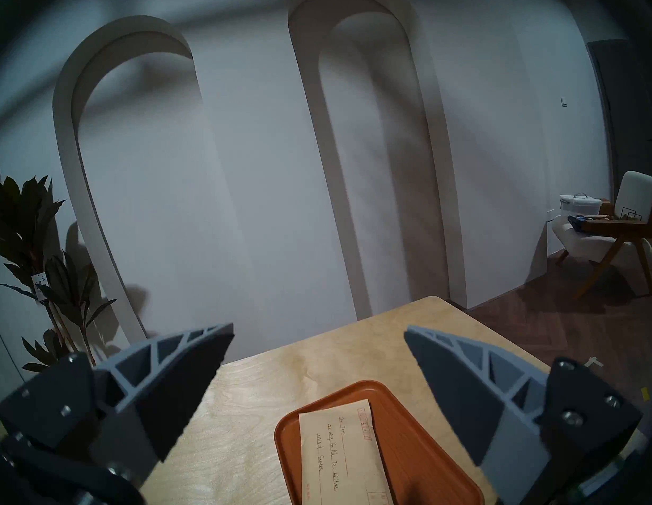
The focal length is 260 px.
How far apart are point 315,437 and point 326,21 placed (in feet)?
6.496

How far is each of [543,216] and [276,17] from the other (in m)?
2.282

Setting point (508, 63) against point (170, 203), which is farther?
point (508, 63)

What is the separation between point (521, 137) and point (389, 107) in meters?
1.003

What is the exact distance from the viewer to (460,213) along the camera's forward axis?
1.621m

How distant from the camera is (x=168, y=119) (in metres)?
1.281

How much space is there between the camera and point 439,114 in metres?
1.526

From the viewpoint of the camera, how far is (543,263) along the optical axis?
6.313ft

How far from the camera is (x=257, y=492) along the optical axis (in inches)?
9.96

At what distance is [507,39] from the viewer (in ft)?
4.943

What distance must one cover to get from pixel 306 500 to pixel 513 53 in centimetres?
258.9

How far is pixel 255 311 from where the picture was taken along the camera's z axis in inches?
63.00

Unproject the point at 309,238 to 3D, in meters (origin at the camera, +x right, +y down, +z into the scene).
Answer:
(-0.088, -0.080, 1.432)

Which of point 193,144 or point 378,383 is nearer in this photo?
point 378,383

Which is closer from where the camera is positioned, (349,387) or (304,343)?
(349,387)

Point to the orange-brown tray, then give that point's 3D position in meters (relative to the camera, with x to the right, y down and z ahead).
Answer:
(416, 433), at (0.111, 0.218, 0.286)

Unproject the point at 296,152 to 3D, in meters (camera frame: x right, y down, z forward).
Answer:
(-0.153, -0.521, 1.320)

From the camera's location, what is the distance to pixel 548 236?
2.010 metres
